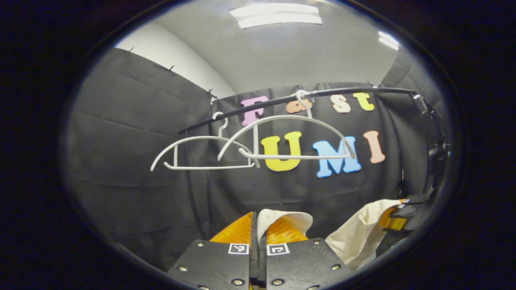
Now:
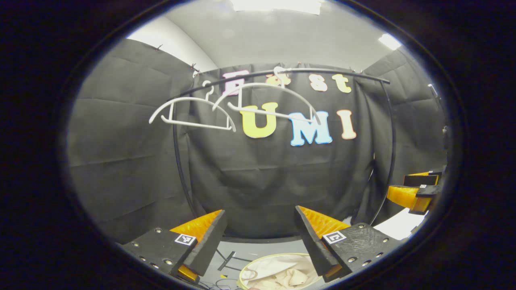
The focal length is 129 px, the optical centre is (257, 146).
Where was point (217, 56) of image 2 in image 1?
[234, 80]
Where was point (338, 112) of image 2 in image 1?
[364, 134]
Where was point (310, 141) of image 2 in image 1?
[338, 171]
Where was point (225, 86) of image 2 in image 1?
[244, 115]
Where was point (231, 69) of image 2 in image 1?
[249, 95]
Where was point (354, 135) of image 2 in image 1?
[382, 158]
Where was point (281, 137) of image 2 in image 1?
[306, 169]
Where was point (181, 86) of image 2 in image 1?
[199, 114]
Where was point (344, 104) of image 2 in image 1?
[370, 124]
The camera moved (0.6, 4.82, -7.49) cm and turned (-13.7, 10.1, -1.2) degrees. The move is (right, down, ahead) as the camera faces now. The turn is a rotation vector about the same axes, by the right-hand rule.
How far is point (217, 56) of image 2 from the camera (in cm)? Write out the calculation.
In image 1: (234, 80)
Lens distortion: too large to triangulate
Depth ≈ 193.4 cm
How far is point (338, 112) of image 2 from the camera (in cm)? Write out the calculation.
In image 1: (364, 134)
Lens distortion: too large to triangulate
Depth ≈ 88.3 cm
